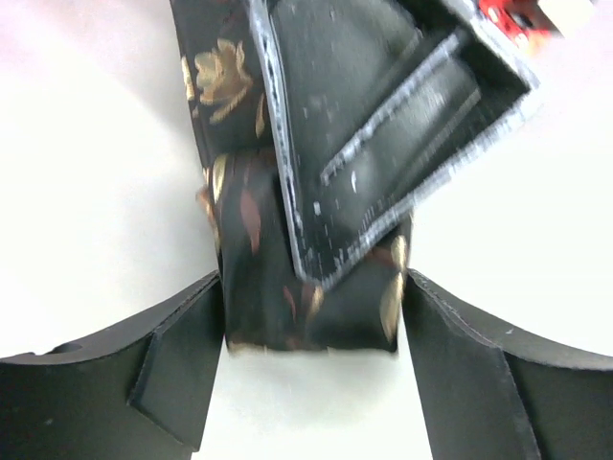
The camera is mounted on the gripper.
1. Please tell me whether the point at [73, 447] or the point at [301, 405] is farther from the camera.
The point at [301, 405].
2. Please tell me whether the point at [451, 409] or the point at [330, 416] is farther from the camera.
The point at [330, 416].
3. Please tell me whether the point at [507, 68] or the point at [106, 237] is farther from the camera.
The point at [106, 237].
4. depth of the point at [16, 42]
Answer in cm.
17 cm.
